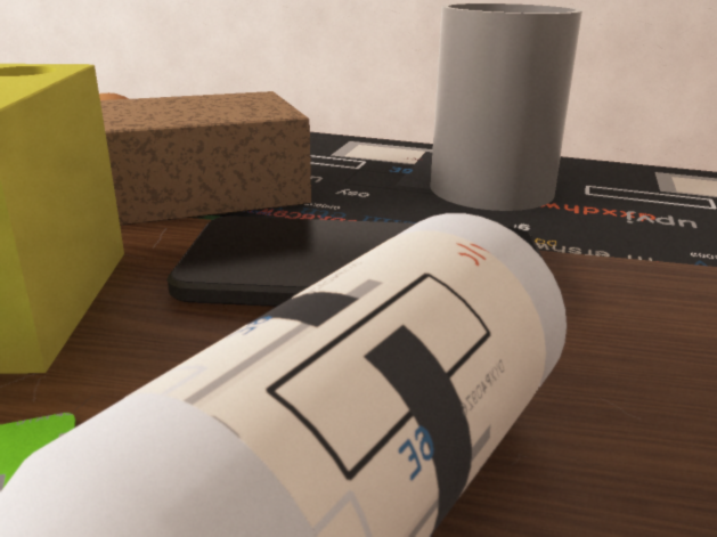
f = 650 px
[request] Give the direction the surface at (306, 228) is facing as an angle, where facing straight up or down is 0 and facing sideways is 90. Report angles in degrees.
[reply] Around 0°
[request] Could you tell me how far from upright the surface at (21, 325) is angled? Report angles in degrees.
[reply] Around 0°
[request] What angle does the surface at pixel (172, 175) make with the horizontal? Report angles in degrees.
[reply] Around 90°
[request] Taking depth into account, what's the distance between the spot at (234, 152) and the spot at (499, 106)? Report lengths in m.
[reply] Around 0.13 m
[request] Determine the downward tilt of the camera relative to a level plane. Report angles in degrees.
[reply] Around 26°
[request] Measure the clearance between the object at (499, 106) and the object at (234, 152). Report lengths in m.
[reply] Around 0.07 m
